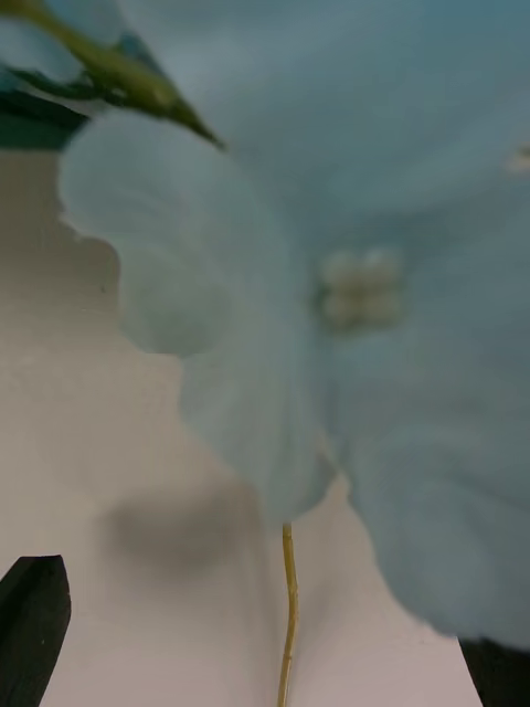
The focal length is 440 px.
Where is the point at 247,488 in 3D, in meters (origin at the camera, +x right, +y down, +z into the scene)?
(-0.005, 0.042, 0.135)

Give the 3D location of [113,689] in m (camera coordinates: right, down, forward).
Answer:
(-0.050, 0.112, 0.142)

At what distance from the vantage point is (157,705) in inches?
5.79

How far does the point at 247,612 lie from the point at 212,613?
0.48 inches

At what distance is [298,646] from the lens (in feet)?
0.505

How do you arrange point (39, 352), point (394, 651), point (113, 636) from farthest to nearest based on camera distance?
point (394, 651) → point (113, 636) → point (39, 352)

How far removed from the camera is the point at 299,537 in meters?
0.143

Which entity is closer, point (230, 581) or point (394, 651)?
point (230, 581)

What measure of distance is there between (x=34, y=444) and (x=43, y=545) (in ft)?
0.105

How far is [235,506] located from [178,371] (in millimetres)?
48

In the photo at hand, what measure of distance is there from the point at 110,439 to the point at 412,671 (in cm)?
15.1

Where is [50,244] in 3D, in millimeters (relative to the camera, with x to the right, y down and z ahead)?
(-53, -28, 108)

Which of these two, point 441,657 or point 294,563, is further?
point 441,657

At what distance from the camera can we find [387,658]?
0.539 ft

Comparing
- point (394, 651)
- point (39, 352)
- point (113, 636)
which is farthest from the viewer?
point (394, 651)

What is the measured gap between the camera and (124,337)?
117 millimetres

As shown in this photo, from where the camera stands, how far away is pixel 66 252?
0.360 ft

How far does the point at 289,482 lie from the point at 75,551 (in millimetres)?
68

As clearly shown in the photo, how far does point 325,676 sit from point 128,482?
109 mm

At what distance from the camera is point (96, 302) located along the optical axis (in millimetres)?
114

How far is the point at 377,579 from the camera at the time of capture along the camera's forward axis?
0.506ft

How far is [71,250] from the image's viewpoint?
4.32 inches

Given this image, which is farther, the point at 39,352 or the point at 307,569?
the point at 307,569
